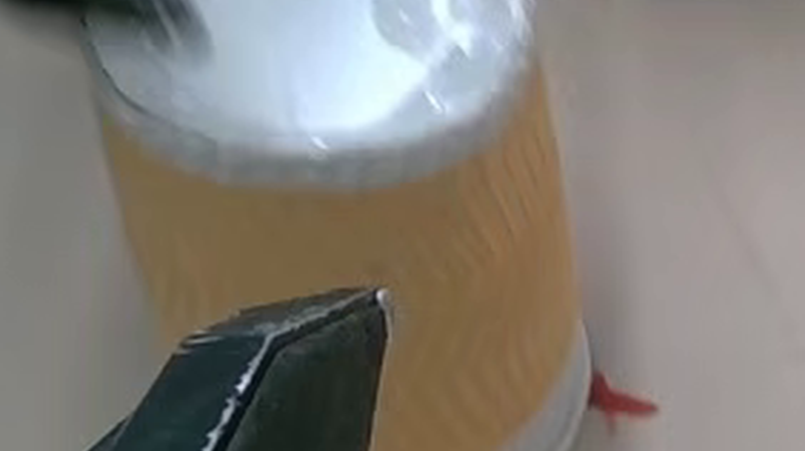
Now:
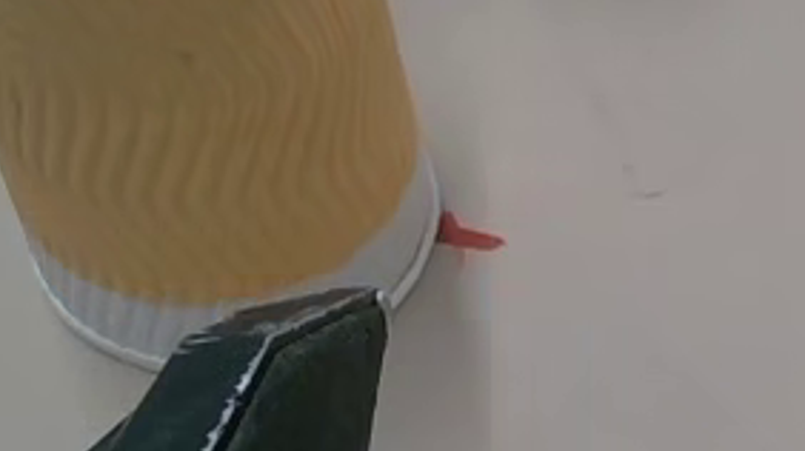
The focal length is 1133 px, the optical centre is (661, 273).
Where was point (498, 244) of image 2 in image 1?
[650, 410]
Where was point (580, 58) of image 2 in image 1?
[730, 204]
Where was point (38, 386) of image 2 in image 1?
out of view
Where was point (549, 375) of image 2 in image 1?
out of view
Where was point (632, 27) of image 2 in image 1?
[782, 170]
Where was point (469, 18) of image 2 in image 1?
[616, 158]
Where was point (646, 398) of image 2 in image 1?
out of view
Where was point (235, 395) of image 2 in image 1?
on the gripper
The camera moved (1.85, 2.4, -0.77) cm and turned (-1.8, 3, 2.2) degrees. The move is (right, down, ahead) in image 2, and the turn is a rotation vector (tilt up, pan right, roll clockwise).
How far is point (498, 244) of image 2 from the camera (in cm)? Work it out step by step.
In image 1: (650, 410)
Lens distortion: small
Without the rotation = (650, 410) rotated by (1.8, -3, -2.2) degrees = (595, 376)
Parallax in y = 376 - 244 = 132 px
Pixels from centre = 376 - 273 = 103 px
Depth = (focal length · move down - pixels from centre · move ahead) / parallax = (1133 · 2.4 - 103 · (-0.77)) / 132 = (2719.2 - (-79.31)) / 132 = 2798.51 / 132 = 21.2 cm
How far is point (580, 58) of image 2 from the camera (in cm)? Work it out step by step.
In image 1: (730, 204)
Lens distortion: small
Without the rotation = (730, 204) rotated by (1.8, -3, -2.2) degrees = (667, 167)
Parallax in y = 167 - 58 = 109 px
Pixels from centre = 167 - 273 = -106 px
Depth = (focal length · move down - pixels from centre · move ahead) / parallax = (1133 · 2.4 - (-106) · (-0.77)) / 109 = (2719.2 - 81.62) / 109 = 2637.58 / 109 = 24.2 cm
